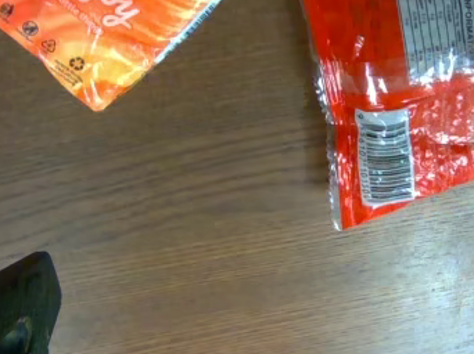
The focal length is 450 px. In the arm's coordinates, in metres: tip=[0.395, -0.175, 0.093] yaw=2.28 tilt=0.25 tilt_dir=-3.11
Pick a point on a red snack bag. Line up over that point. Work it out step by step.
Red snack bag: pixel (470, 40)
Going straight down, the gripper lands at: (242, 133)
Error right in the image ≈ 0.081 m
Error up in the image ≈ 0.042 m
Image right, in the arm's axes = (cos(yaw), sin(yaw)) = (cos(2.28), sin(2.28)) = (-0.651, 0.759)
Image up, in the arm's axes = (-sin(yaw), cos(yaw)) = (-0.759, -0.651)
Move = error right * image right + error up * image up = 0.081 * (-0.651, 0.759) + 0.042 * (-0.759, -0.651) = (-0.085, 0.034) m
Goal = tip + move = (0.395, -0.175) + (-0.085, 0.034) = (0.310, -0.141) m
Length of the move = sqrt((-0.085)^2 + 0.034^2) = 0.092 m
Lined up before the move (within 0.02 m)? 0.092 >= 0.02, so no
